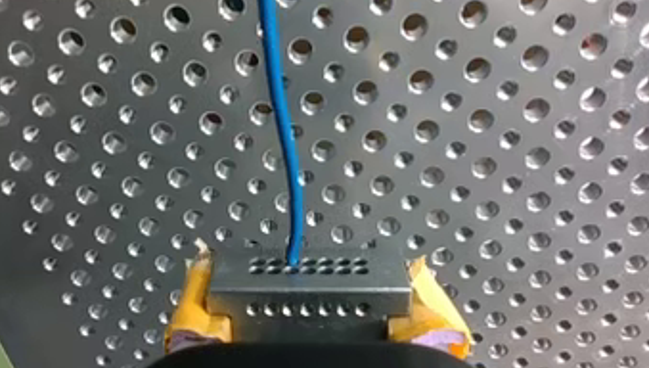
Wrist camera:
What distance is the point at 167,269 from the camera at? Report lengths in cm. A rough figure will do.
The camera is 25 centimetres from the point at 167,269.
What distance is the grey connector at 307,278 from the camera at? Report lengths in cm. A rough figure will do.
The camera is 12 centimetres from the grey connector at 307,278.
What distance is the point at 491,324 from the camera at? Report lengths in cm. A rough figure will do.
The camera is 27 centimetres from the point at 491,324.
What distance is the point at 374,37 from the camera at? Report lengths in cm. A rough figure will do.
The camera is 21 centimetres from the point at 374,37.
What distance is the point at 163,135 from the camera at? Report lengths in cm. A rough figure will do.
The camera is 23 centimetres from the point at 163,135.
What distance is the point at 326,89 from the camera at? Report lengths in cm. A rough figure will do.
The camera is 21 centimetres from the point at 326,89.
